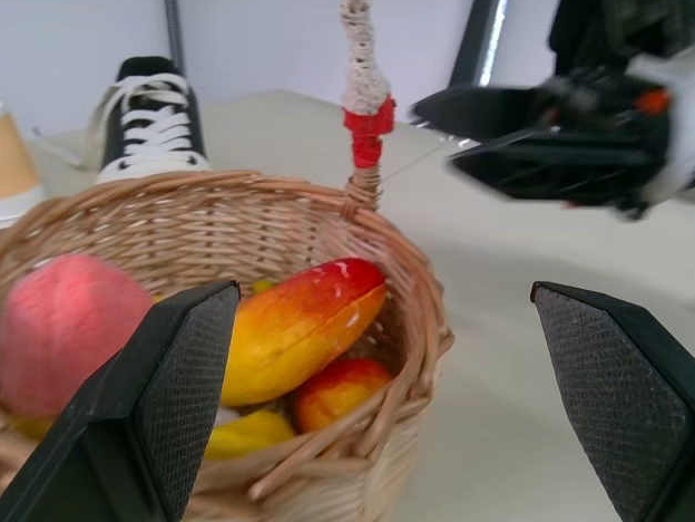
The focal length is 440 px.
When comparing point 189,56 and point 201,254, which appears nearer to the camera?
point 201,254

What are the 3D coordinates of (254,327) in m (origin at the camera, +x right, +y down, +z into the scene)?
(-0.041, 0.029, 0.195)

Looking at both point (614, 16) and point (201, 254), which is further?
point (201, 254)

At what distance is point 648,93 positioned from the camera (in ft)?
0.582

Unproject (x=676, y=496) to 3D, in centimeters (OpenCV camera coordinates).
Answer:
(4.6, 3.3, 6.0)

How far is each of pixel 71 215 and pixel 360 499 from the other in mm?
186

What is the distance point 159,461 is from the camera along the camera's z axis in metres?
0.063

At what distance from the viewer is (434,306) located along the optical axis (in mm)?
177

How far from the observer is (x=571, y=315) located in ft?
0.281

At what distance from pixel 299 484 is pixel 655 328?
9.3cm

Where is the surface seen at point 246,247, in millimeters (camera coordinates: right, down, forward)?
(-64, -9, 282)

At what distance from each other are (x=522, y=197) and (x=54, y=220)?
212 mm

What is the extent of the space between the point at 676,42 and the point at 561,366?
15.8 centimetres

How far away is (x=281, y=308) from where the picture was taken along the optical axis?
200mm

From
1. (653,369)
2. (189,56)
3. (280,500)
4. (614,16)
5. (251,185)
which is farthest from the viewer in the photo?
(189,56)

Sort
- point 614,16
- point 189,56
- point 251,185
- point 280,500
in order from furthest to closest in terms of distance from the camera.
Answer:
point 189,56 → point 251,185 → point 614,16 → point 280,500

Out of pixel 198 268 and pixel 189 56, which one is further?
pixel 189 56

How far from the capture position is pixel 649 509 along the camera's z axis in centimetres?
6.4

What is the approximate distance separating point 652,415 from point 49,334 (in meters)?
0.177

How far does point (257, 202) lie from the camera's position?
0.258 metres

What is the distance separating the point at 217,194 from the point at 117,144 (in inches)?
7.29

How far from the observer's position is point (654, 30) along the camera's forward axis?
176mm

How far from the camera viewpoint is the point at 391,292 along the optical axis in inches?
8.75
